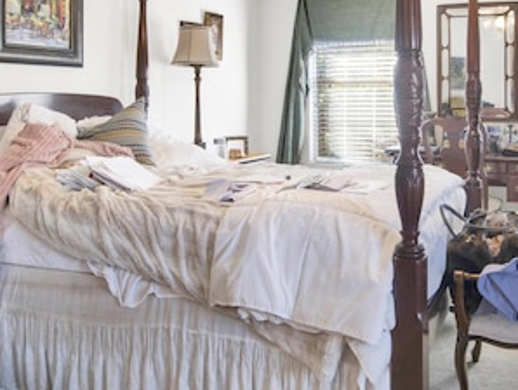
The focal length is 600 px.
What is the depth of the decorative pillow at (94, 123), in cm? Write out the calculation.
Edge pixels: (77, 130), (112, 116)
True size ≈ 22.7 cm
Size in the image = √((112 - 77)² + (130 - 116)²) = 38 px
Distance = focal length · true size / size in the image = 600 · 22.7 / 38 = 358.4 cm
